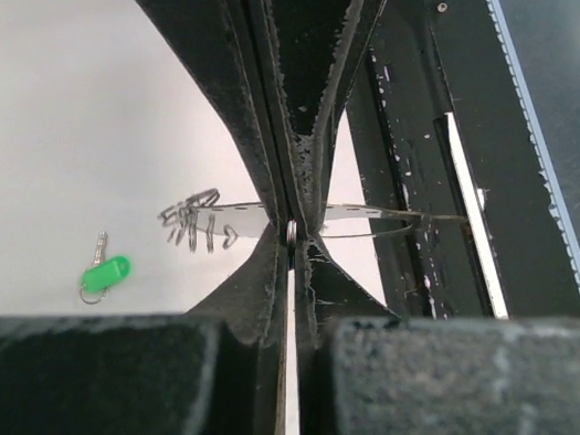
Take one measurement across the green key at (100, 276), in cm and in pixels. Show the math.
Real size ≈ 4.8 cm
Endpoints: (82, 286), (128, 263)
Size in the image = √((128 − 82)² + (286 − 263)²) = 51 px
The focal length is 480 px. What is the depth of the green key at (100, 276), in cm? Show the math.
Depth = focal length × real size ÷ size in the image = 480 × 4.8 ÷ 51 = 45.2 cm
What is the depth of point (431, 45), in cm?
44.9
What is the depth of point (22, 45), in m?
0.522
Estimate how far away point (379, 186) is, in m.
0.431
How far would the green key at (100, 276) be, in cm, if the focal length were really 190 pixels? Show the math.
Depth = focal length × real size ÷ size in the image = 190 × 4.8 ÷ 51 = 17.9 cm
